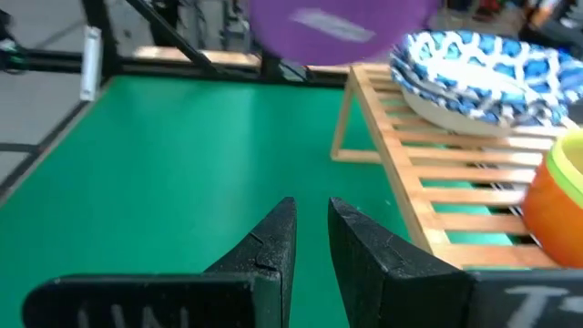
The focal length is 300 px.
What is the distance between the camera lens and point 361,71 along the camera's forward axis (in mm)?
399

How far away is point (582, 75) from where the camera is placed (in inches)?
11.35

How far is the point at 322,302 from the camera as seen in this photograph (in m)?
0.33

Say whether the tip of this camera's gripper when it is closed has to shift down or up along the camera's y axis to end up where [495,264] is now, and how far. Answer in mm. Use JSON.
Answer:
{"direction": "down", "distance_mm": 45}

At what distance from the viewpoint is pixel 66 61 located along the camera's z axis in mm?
707

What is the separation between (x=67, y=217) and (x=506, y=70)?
0.58 meters

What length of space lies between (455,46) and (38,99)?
760 millimetres

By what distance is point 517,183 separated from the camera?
254 mm

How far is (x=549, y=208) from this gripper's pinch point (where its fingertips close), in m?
0.18

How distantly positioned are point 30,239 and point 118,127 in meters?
0.25

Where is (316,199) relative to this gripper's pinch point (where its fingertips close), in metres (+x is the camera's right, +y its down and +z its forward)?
(0.027, 0.034, 0.335)

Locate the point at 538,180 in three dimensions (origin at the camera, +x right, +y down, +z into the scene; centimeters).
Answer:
(17.2, 1.1, 20.2)

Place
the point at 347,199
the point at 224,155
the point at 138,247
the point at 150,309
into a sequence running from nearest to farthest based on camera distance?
the point at 150,309, the point at 138,247, the point at 347,199, the point at 224,155

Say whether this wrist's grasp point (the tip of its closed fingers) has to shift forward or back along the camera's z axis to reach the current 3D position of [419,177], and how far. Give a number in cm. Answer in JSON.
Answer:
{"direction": "forward", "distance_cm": 13.6}

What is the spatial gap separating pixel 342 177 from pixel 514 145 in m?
0.24

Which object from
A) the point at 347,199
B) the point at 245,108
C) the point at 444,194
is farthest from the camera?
the point at 245,108

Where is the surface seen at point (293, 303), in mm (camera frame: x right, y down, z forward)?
(3, 153, 323)

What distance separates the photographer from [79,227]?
373 mm

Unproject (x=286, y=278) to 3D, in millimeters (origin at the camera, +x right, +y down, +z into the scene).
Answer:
(-1, 28, 74)

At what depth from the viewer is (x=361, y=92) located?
363mm

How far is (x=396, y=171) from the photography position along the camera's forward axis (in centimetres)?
24.9

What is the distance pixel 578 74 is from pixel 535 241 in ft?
0.67

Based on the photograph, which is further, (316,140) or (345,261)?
(316,140)

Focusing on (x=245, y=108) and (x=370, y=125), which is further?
(x=245, y=108)

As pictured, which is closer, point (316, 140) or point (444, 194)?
point (444, 194)

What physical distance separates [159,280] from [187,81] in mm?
747

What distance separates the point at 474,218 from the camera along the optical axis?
8.43 inches
